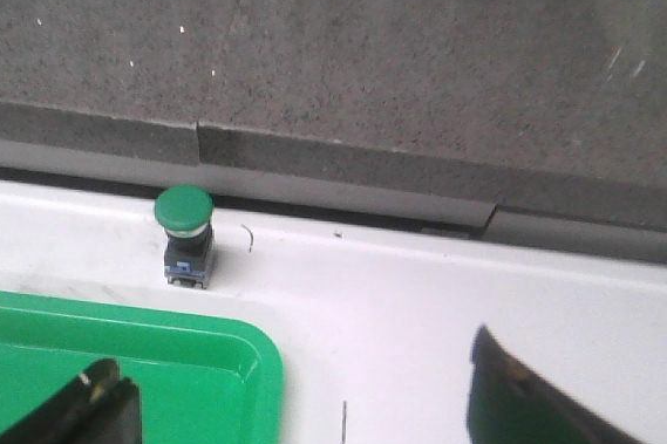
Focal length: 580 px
Would the green button at (183, 207) survive a crop that discards the left half of the image? Return JSON.
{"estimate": "no"}

If this photo were mirrored horizontally, on which side of the green button at (183, 207) would the gripper appear, left or right? Return JSON.
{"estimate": "left"}

